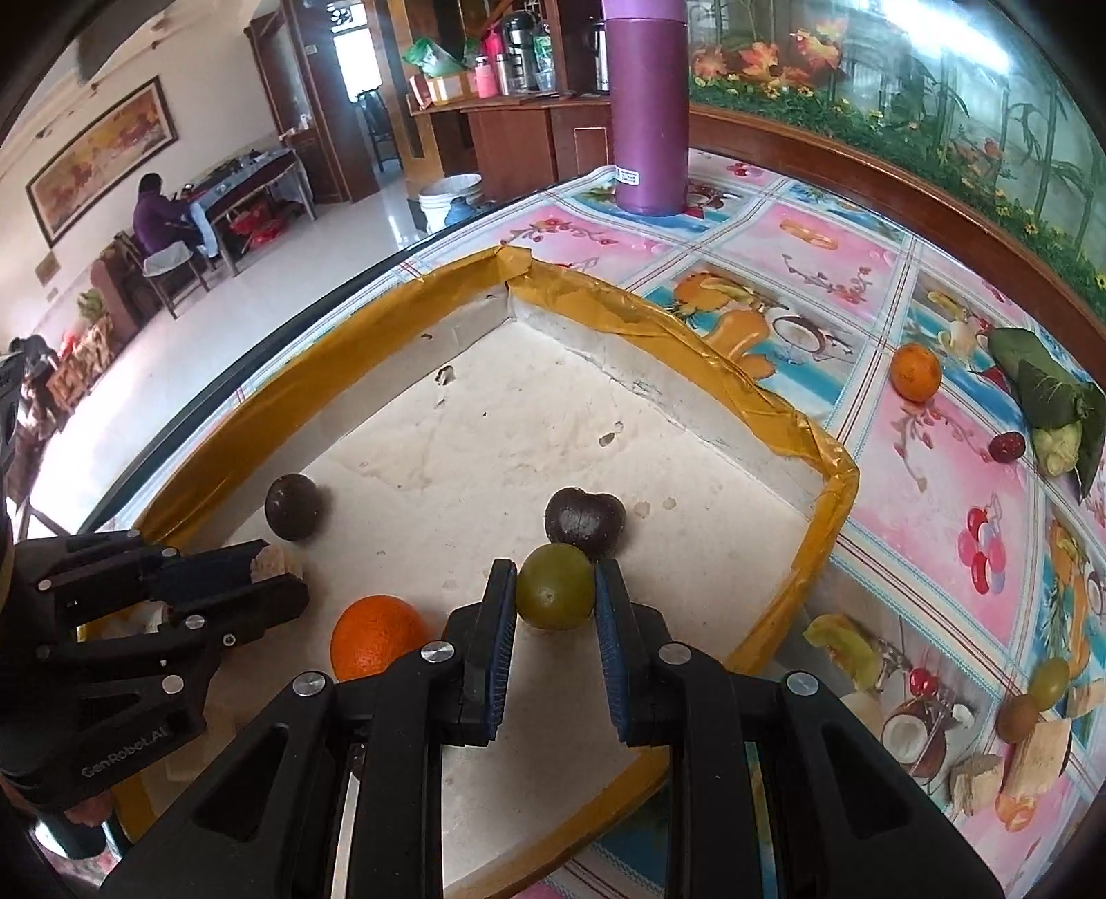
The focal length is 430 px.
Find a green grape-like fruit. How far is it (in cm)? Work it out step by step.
Pixel: (554, 591)
Edges: (555, 543), (555, 629)
Span in pixels = 629 - 543 = 86 px
Physical span ≈ 2.4 cm
Distance from the camera = focal length * physical span / span in pixels = 430 * 2.4 / 86 = 12.0 cm
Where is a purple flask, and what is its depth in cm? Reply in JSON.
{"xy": [658, 157], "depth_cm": 26.1}
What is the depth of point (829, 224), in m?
0.268
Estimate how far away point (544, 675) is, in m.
0.123
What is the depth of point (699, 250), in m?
0.260
